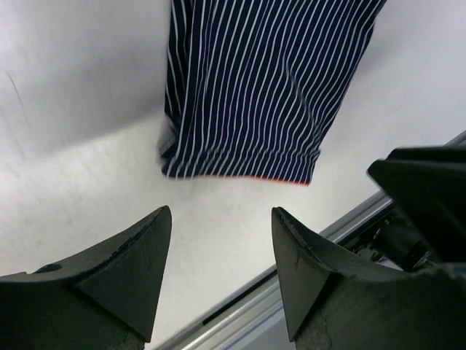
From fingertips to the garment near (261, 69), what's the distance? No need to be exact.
about 5 in
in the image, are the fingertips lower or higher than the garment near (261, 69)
lower
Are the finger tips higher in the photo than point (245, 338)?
yes
